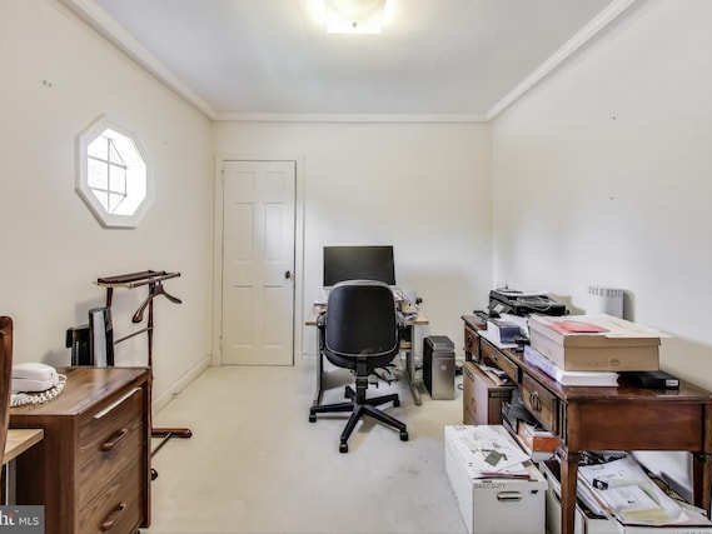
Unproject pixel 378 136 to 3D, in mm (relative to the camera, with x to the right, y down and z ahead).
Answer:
(230, -1321, 3538)

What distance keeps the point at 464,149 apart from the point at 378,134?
894 millimetres

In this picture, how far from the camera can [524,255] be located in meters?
2.92

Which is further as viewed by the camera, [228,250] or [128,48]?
[228,250]

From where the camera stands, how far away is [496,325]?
191 centimetres

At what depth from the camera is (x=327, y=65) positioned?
2499 millimetres

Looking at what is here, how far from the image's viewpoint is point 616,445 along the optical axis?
4.23 ft

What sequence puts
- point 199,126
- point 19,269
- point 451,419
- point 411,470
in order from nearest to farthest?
1. point 19,269
2. point 411,470
3. point 451,419
4. point 199,126

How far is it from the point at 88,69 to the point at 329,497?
2.65 metres

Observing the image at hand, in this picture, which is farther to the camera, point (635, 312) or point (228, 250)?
point (228, 250)

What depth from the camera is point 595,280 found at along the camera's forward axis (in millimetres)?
2035

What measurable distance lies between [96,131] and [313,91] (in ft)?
5.36

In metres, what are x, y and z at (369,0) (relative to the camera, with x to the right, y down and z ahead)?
(0.07, -1.37, 1.80)

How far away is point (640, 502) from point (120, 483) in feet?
6.63

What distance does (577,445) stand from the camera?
1.29 meters

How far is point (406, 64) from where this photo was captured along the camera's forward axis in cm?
249

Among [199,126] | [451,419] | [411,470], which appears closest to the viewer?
[411,470]

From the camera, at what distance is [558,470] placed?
1.61 metres

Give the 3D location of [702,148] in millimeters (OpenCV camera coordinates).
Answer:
(1423, -488, 1423)

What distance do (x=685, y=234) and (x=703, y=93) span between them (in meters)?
0.58

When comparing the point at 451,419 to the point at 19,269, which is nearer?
the point at 19,269

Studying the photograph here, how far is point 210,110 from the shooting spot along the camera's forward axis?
336 cm

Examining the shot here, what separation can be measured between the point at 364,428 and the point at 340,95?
2.68 meters
